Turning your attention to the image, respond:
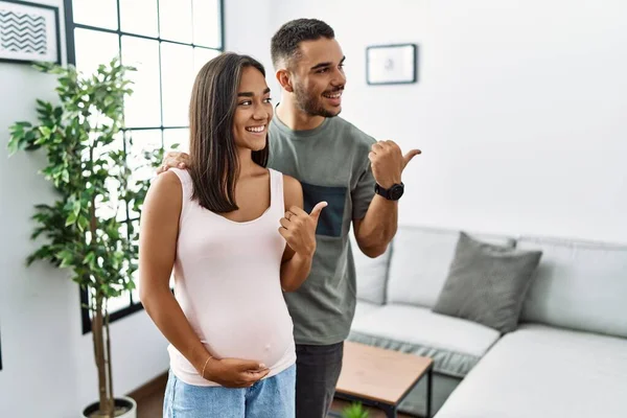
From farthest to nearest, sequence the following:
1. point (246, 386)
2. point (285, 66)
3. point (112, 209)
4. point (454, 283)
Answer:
point (454, 283), point (112, 209), point (285, 66), point (246, 386)

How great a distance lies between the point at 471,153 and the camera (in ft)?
11.5

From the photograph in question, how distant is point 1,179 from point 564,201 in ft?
8.78

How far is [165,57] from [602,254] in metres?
2.44

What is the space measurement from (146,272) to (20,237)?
1504 mm

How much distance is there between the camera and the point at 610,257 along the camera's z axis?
9.89 ft

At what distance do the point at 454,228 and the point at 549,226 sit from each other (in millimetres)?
521

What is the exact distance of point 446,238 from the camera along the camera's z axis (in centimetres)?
343

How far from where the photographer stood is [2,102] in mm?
2344

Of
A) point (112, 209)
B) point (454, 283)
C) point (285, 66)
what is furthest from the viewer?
point (454, 283)

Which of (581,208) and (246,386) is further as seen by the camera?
(581,208)

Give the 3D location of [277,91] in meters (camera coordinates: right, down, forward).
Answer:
(-0.23, -0.76, 4.05)

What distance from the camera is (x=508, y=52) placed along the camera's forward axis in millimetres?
3328

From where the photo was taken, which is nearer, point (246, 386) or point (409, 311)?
point (246, 386)

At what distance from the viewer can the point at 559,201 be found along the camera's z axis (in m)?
3.30

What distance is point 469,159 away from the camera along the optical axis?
3.50 m

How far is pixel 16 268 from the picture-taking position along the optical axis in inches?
96.1

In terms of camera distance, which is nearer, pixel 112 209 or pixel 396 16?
pixel 112 209

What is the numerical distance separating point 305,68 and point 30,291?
1653 mm

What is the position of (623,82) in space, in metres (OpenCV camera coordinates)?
(1.53, -0.63, 3.08)

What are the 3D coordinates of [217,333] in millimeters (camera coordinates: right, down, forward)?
(-185, 242, 1206)

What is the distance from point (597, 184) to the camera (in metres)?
3.20

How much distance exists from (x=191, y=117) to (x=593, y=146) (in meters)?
2.55
